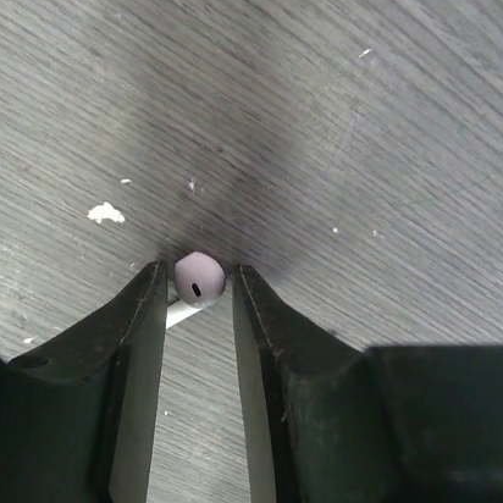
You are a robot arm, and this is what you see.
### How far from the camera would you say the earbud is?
About 5.7 inches

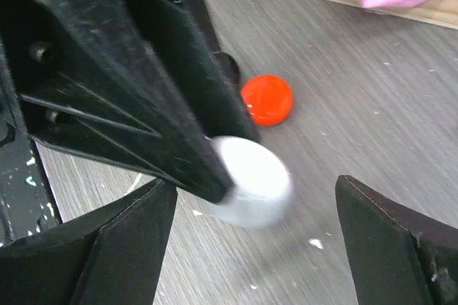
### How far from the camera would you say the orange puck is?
About 11.7 inches

